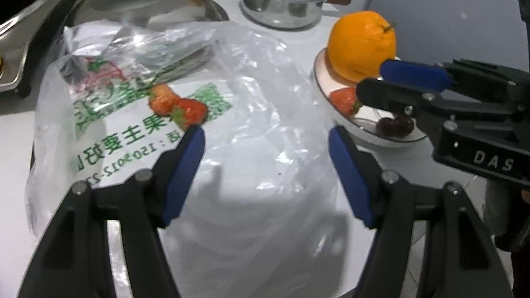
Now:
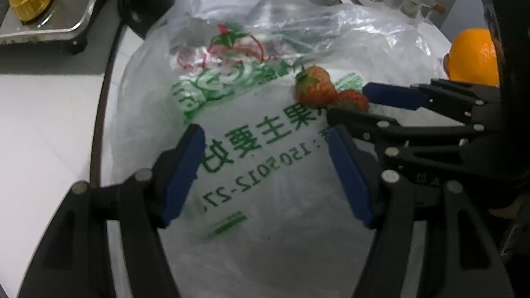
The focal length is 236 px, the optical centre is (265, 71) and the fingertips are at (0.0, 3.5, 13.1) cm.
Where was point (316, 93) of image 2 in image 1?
[157, 105]
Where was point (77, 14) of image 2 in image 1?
[16, 72]
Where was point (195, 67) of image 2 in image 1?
[83, 91]
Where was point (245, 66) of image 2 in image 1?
[115, 86]
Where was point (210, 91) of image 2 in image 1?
[91, 108]
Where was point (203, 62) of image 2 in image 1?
[88, 87]
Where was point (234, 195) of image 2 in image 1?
[102, 178]
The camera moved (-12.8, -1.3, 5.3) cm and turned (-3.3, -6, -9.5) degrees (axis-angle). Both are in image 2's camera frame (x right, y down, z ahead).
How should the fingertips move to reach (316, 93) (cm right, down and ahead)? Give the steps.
In image 1: (157, 105)
Lens distortion: too large to triangulate
Depth by eye ≈ 17.9 cm
Right of the camera ≈ 4.0 cm
Down from the camera ≈ 1.8 cm
From the fingertips = (right, down, depth) - fingertips = (4.0, 1.8, 17.9) - (0.0, 3.5, 13.1) = (4.0, -1.7, 4.8) cm
Is that point where the fingertips would close? no
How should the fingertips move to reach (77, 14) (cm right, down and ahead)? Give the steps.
In image 1: (16, 72)
Lens distortion: too large to triangulate
Depth by eye ≈ 12.3 cm
Right of the camera ≈ -13.1 cm
Down from the camera ≈ -3.9 cm
From the fingertips = (right, down, depth) - fingertips = (-13.1, -3.9, 12.3) - (0.0, 3.5, 13.1) = (-13.1, -7.4, -0.8) cm
Is that point where the fingertips would close? no
